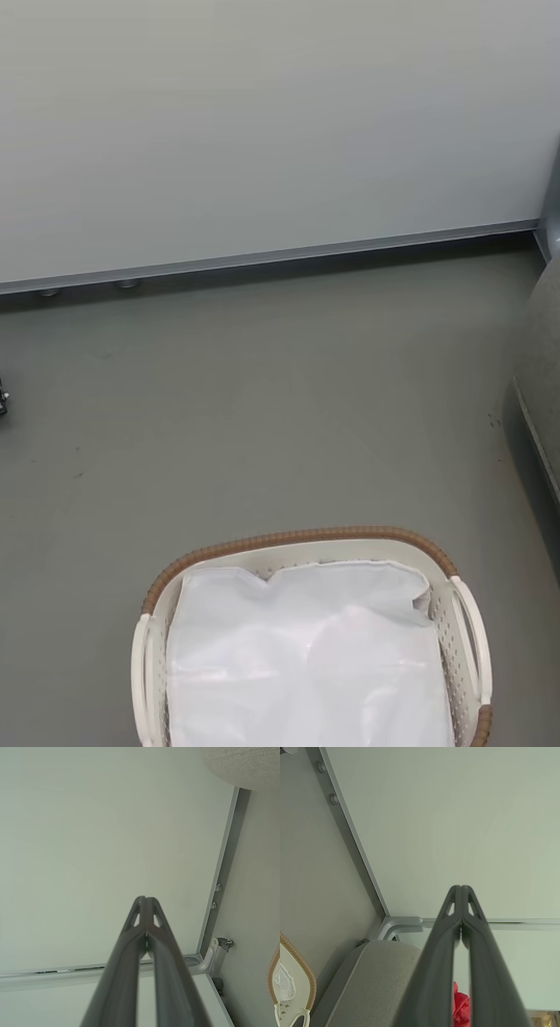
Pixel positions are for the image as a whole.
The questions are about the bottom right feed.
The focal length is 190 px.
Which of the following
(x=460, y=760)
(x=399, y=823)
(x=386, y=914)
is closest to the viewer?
(x=460, y=760)

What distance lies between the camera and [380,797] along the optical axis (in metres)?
0.68

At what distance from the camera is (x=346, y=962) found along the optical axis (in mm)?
772

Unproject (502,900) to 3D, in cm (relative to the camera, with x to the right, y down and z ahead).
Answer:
(36.5, 5.8, 79.3)

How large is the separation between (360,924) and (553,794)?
919mm

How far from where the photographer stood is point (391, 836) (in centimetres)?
74.6

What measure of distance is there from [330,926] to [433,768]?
0.65 metres

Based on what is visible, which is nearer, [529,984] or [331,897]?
[331,897]

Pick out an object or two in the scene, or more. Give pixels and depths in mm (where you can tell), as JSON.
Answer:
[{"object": "clothing", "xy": [461, 1005]}, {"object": "seat", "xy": [380, 973], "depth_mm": 675}, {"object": "basket", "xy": [283, 941], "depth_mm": 410}]

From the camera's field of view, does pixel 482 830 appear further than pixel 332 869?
No

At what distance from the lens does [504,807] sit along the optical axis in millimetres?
591

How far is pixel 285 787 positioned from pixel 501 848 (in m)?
0.71

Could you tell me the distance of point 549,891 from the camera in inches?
27.80

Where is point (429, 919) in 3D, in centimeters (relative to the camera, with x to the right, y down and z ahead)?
(5.2, 16.0, 95.2)

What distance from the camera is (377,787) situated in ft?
2.17

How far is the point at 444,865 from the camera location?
0.77 m

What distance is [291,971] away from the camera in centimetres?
45.9

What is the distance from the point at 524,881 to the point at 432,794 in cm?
47.9
